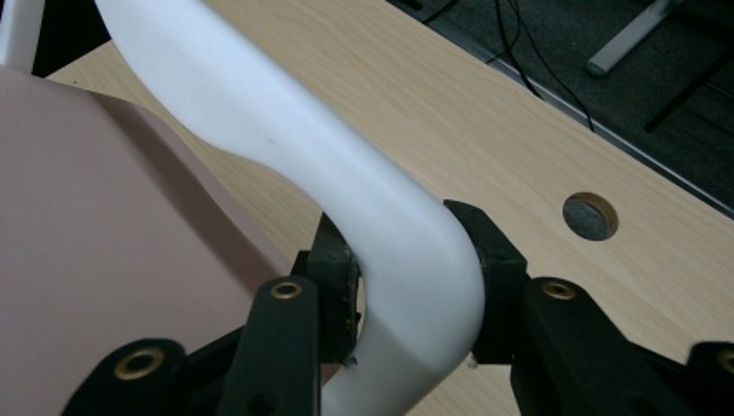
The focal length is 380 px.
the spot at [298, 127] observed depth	8.2cm
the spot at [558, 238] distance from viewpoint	33.8cm
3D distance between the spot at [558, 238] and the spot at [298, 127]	32.1cm
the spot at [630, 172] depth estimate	36.5cm
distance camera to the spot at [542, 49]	128.9cm
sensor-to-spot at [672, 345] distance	29.7cm
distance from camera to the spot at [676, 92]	119.6cm
